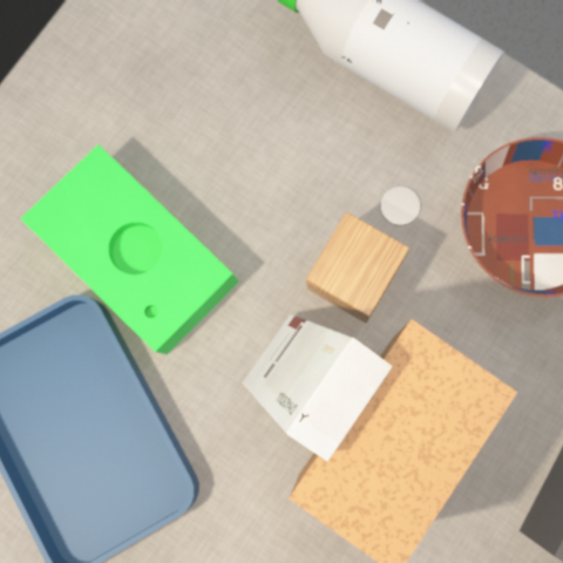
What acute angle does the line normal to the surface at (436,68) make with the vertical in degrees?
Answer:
25
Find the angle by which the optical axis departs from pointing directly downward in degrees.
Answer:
9
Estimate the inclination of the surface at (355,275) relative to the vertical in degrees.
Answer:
90
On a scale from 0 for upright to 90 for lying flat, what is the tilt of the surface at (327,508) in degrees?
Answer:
90
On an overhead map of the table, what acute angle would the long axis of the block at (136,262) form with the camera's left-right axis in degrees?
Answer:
44
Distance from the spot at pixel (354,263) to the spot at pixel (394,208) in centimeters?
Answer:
6
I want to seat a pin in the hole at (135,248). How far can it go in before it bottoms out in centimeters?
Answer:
1
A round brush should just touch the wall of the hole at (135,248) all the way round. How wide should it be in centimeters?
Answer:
3
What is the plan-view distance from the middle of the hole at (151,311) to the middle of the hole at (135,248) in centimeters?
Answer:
4
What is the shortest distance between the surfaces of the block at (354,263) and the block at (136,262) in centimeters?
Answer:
4
